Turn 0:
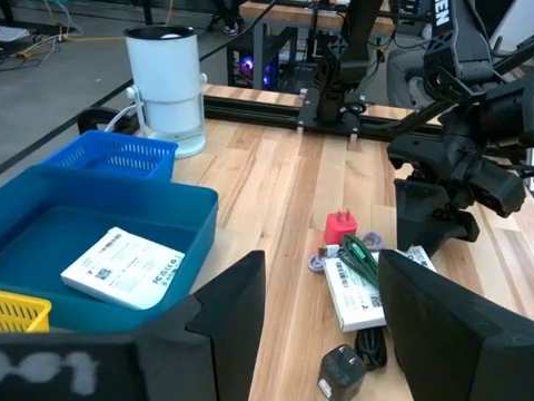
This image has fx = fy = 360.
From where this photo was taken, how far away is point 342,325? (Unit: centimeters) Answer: About 34.4 cm from the camera.
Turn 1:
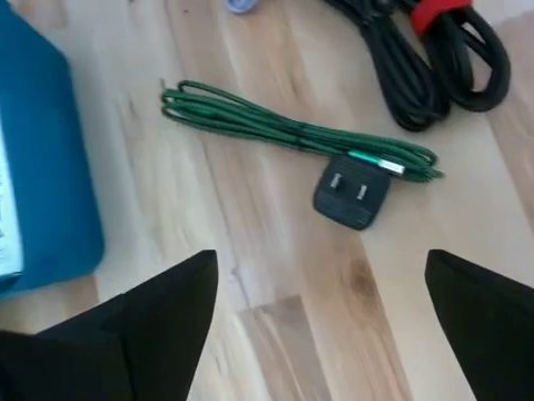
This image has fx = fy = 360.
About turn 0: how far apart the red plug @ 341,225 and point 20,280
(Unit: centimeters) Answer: roughly 36.9 cm
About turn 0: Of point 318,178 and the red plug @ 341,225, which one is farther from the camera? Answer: That would be point 318,178.
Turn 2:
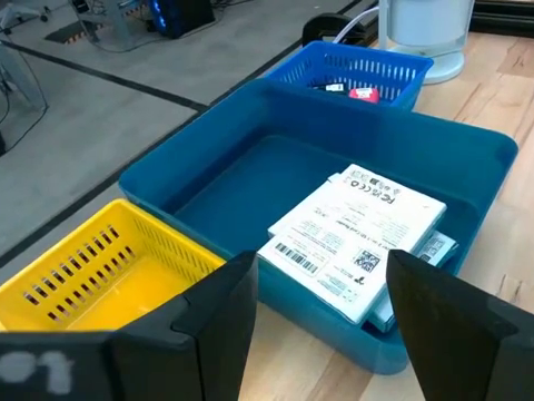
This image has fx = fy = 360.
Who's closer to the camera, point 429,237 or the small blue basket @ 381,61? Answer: Point 429,237 is nearer the lens.
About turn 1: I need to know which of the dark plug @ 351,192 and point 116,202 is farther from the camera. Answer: That would be point 116,202.
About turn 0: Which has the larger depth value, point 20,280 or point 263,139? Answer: Point 263,139, it's more distant.
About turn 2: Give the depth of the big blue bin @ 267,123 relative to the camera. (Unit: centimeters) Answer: The depth is 39.8 cm.
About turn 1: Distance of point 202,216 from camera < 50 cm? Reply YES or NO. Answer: YES
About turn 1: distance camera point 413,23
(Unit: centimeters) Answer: It's roughly 19.6 cm from the lens.
